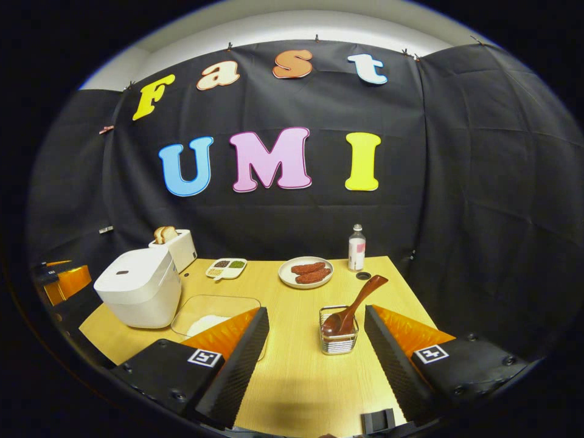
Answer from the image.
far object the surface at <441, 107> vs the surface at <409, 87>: surface at <409, 87>
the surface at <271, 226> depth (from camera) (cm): 93.0
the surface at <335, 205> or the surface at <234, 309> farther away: surface at <335, 205>
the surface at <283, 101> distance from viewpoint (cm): 76.9
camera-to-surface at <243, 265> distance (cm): 79.8
